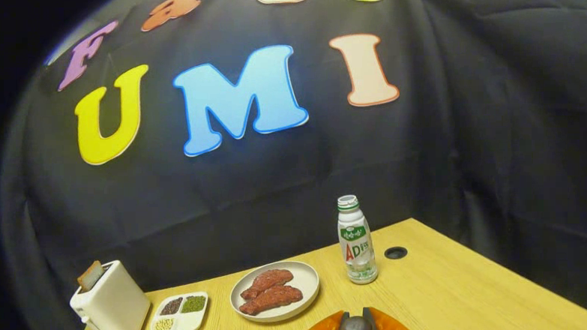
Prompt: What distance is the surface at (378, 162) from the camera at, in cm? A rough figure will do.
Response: about 72 cm

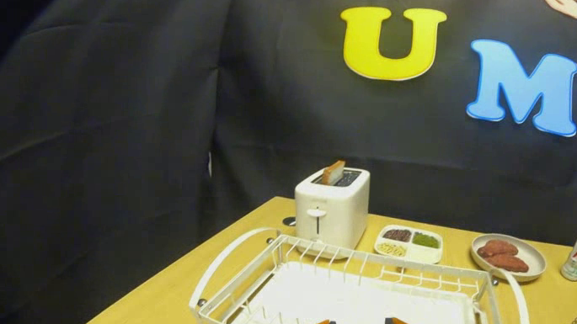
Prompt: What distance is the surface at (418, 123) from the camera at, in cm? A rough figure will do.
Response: about 74 cm

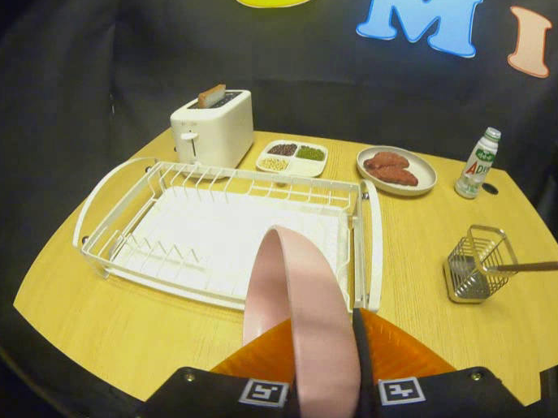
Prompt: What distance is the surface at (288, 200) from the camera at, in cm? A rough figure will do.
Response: about 50 cm

